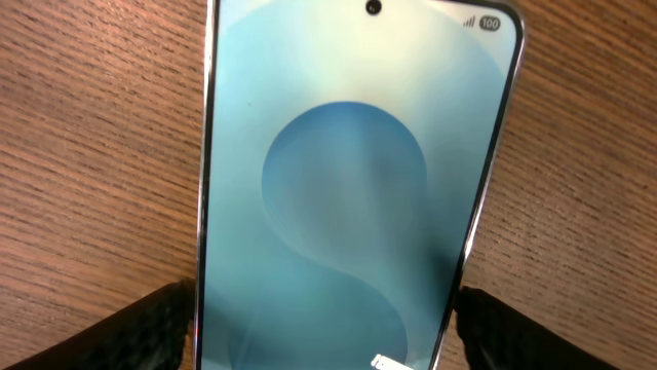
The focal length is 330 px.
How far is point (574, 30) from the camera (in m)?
0.083
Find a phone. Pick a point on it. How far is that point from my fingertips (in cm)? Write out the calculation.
Where the fingertips would meet: pixel (325, 304), depth ≈ 9.5 cm
Phone: pixel (359, 86), depth ≈ 7.8 cm
Ahead = object depth − fingertip depth = 7.8 − 9.5 = -1.7 cm
Right of the fingertips ≈ 0.8 cm
Down from the fingertips ≈ -5.7 cm
Total distance = √(ahead² + right² + down²) = √((-1.7)² + 0.8² + (-5.7)²) = 6.0 cm
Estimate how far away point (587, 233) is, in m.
0.098
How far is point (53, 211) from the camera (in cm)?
8.8
